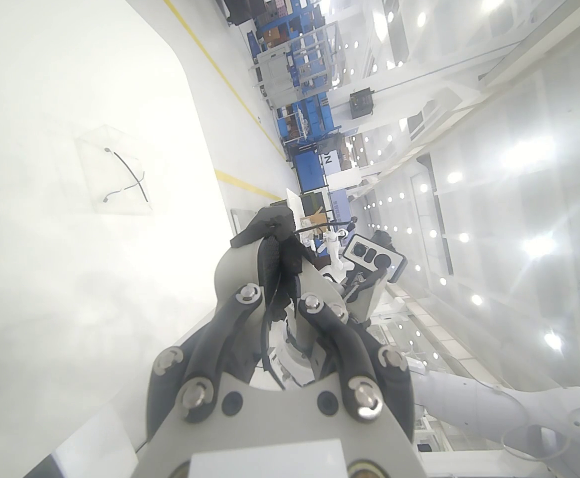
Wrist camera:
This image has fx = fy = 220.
The range from the camera to point column 323, row 462 is 5 centimetres.
The segment joining point column 157, row 172 and point column 362, row 37 has a length of 677 centimetres.
Measured in 3D, the distance from point column 500, row 274 to point column 340, row 26 is 624 centimetres.
Measured from the camera, the closer of point column 457, row 360 and point column 500, row 274 is point column 500, row 274.
Behind point column 238, row 109, at a greater camera distance, sits point column 340, row 26, by 191 centimetres.
